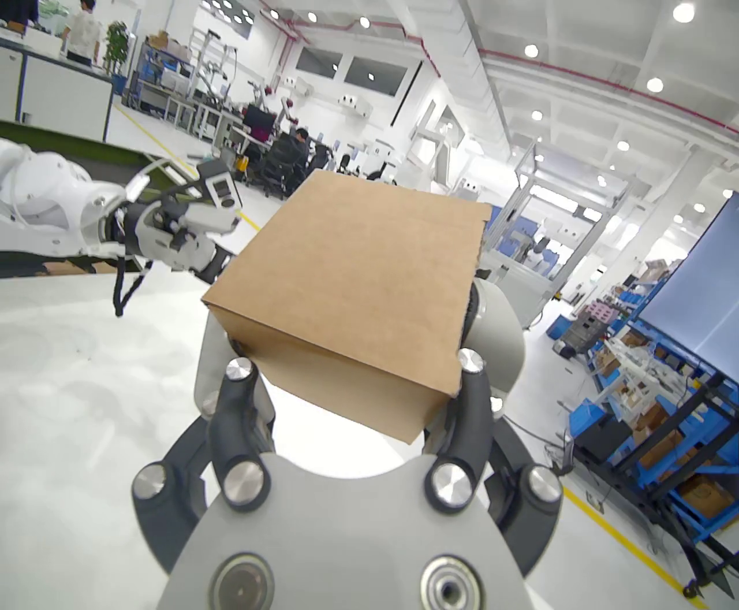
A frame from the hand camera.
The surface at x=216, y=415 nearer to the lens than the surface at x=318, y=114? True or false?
True
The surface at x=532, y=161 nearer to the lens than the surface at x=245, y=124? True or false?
True
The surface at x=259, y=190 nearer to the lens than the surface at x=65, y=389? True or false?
False
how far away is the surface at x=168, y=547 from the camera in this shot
Roughly 0.2 feet
